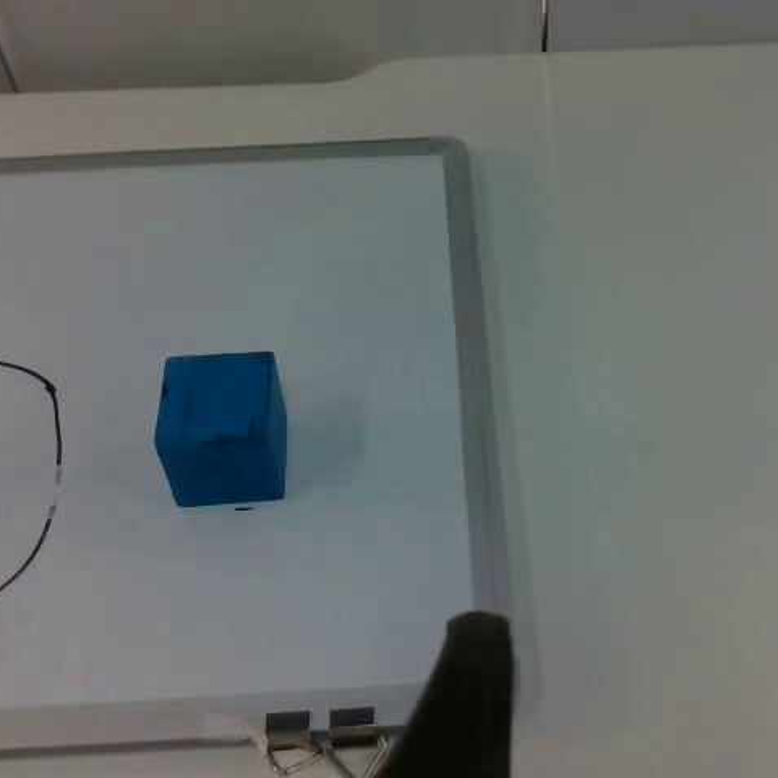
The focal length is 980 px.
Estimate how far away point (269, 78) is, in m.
0.732
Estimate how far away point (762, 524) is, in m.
0.445
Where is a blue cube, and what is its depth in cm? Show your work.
Location: (221, 430)
Edges: (216, 355), (224, 504)
Size in the image = √((224 − 216)² + (504 − 355)²) = 149 px
Actual size ≈ 6.7 cm
Depth = focal length × actual size / size in the image = 980 × 6.7 / 149 = 44.1 cm
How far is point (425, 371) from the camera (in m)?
0.506
